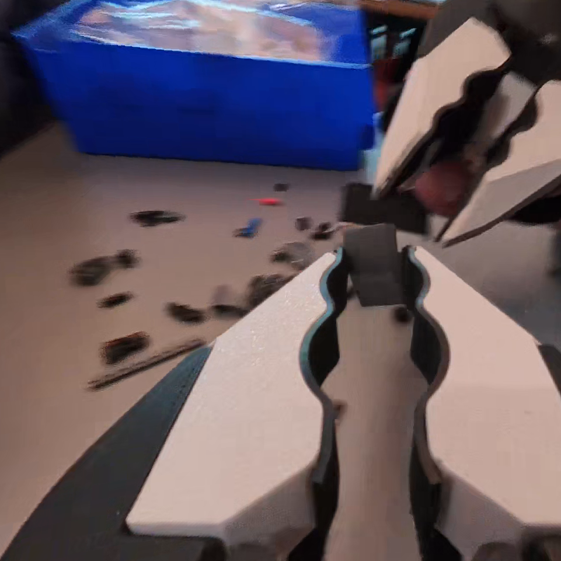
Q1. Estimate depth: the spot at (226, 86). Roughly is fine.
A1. The estimated depth of the spot at (226, 86) from the camera is 43 cm.

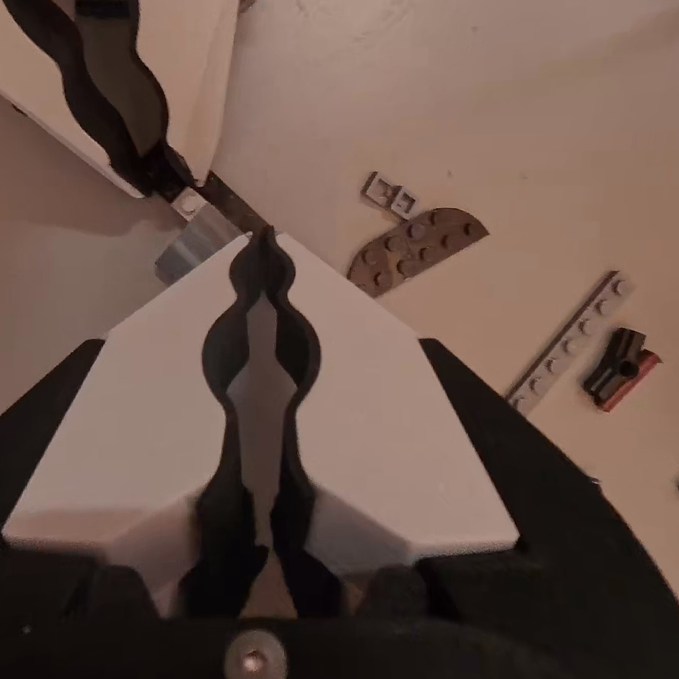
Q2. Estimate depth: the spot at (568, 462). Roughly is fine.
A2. The estimated depth of the spot at (568, 462) from the camera is 8 cm.

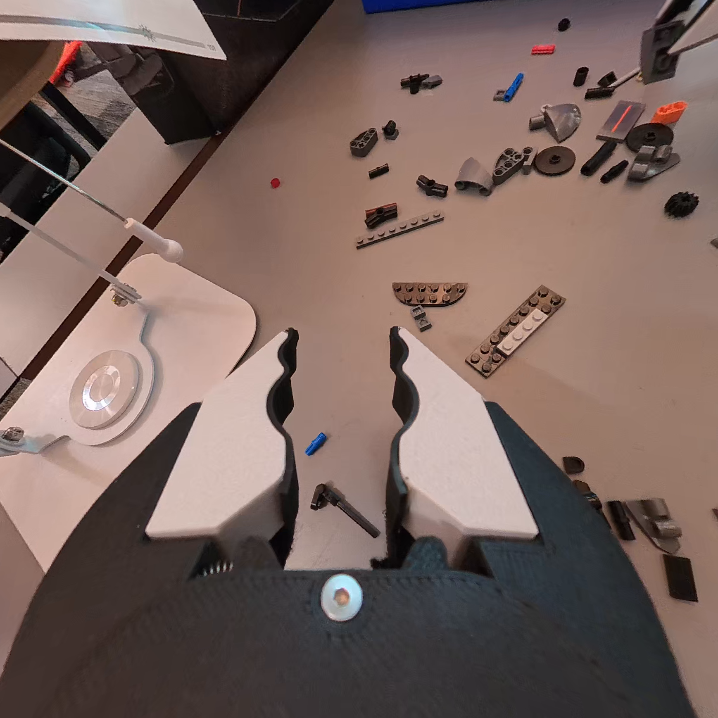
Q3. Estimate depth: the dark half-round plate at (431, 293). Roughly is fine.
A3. The estimated depth of the dark half-round plate at (431, 293) from the camera is 22 cm.

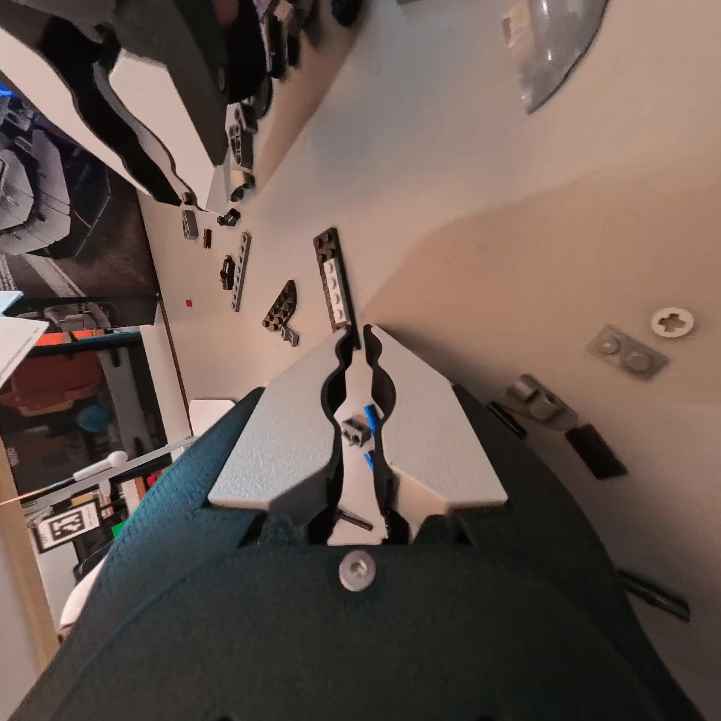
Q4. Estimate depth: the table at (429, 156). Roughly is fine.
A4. The estimated depth of the table at (429, 156) from the camera is 12 cm.

